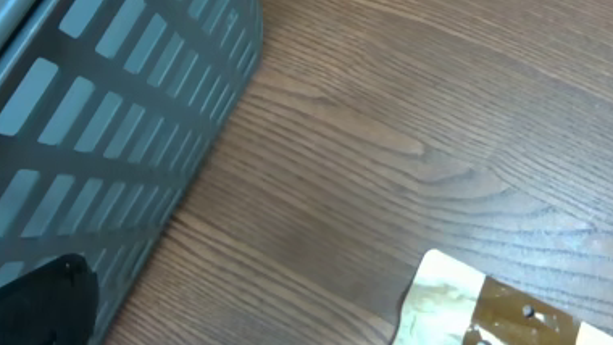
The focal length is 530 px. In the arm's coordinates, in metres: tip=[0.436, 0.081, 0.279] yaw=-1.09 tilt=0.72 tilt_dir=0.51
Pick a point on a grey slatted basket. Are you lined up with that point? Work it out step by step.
Grey slatted basket: pixel (52, 100)
Spot straight below the gripper: (375, 256)
Offset right in the image ≈ -0.108 m
Offset up in the image ≈ 0.053 m
Image right, in the arm's axes = (cos(yaw), sin(yaw)) = (cos(-1.09), sin(-1.09)) = (0.462, -0.887)
Image up, in the arm's axes = (-sin(yaw), cos(yaw)) = (0.887, 0.462)
Move = offset right · image right + offset up · image up = -0.108 · (0.462, -0.887) + 0.053 · (0.887, 0.462) = (-0.003, 0.120) m
New position = tip + move = (0.436, 0.081) + (-0.003, 0.120) = (0.433, 0.201) m
Length of the move = √((-0.003)² + 0.120²) = 0.120 m
Lined up (within 0.02 m)? 0.120 ≥ 0.02, so no
